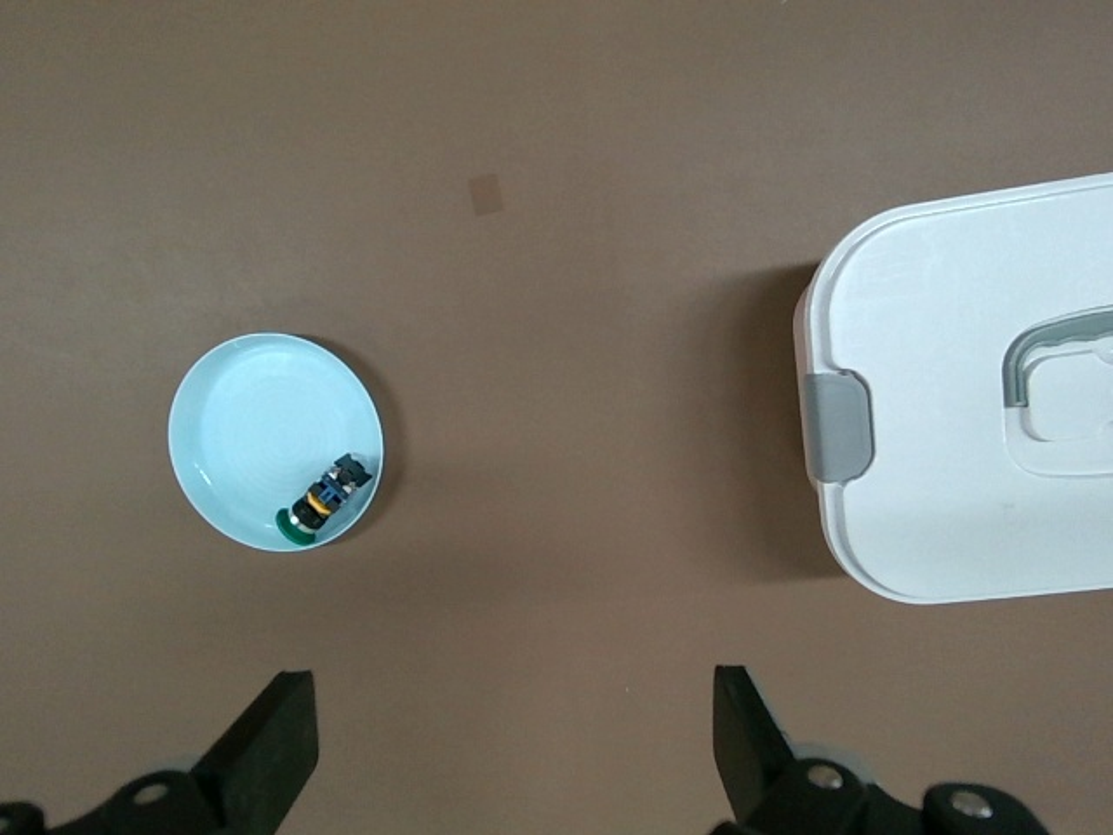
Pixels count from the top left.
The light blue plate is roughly 18.4cm across.
